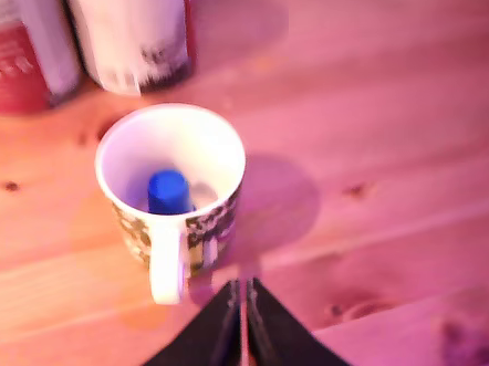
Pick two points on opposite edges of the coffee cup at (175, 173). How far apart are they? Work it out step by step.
True span ≈ 10.5 cm
Edge pixels: (145, 107), (215, 262)
Span in pixels = √((215 − 145)² + (262 − 107)²) = 170 px
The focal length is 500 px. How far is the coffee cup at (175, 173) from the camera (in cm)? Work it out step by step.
Distance = focal length × true span / span in pixels = 500 × 10.5 / 170 = 30.9 cm
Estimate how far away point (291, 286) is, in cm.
32.1
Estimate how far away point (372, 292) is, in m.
0.319
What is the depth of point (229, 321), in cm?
10.2
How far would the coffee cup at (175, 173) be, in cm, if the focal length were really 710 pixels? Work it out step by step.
Distance = focal length × true span / span in pixels = 710 × 10.5 / 170 = 43.9 cm
